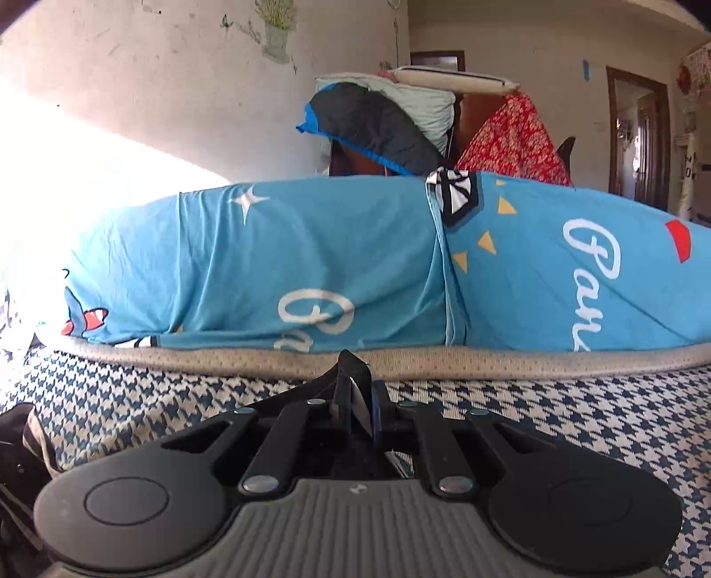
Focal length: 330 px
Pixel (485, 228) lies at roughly 28.6 centimetres from the camera.
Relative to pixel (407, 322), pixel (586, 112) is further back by 217.5 centimetres.
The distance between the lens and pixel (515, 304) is 29.1 centimetres.
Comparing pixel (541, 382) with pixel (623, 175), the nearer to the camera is pixel (541, 382).
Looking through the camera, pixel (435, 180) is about 29.0 centimetres away.
